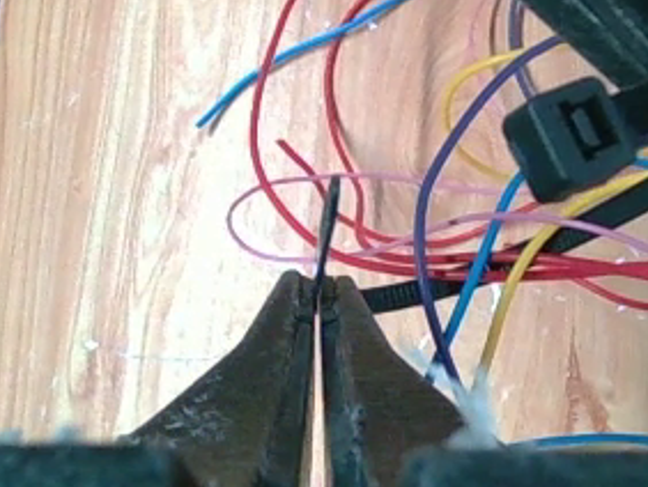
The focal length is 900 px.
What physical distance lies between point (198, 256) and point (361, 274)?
51 millimetres

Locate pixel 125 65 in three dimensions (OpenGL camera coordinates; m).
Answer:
(-0.066, 0.059, -0.292)

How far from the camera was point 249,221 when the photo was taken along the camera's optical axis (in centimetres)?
26.7

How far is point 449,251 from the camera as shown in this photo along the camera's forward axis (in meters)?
0.25

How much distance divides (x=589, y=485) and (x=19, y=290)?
0.28 meters

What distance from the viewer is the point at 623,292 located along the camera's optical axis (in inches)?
9.11

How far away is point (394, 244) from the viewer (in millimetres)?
252

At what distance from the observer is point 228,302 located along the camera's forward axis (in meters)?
0.27

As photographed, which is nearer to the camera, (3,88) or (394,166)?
(394,166)

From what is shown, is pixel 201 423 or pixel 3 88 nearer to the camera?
pixel 201 423

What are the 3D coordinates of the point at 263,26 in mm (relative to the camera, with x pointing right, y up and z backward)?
(-19, 69, -278)

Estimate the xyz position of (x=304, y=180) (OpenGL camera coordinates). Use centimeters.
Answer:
(-0.6, 1.9, -26.2)

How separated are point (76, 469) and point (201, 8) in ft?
0.88

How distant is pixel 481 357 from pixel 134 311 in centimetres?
10.6

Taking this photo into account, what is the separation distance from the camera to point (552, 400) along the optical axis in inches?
9.15

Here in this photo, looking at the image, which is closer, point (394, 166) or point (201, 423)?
point (201, 423)

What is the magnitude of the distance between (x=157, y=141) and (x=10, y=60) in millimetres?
69

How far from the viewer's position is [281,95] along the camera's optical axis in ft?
0.89

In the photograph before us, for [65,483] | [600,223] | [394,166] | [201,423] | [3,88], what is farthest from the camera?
[3,88]

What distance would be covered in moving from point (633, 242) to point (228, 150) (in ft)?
0.40

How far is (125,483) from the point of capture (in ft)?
0.11

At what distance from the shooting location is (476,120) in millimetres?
251

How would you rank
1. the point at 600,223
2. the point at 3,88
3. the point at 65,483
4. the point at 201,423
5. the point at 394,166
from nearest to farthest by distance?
the point at 65,483 < the point at 201,423 < the point at 600,223 < the point at 394,166 < the point at 3,88
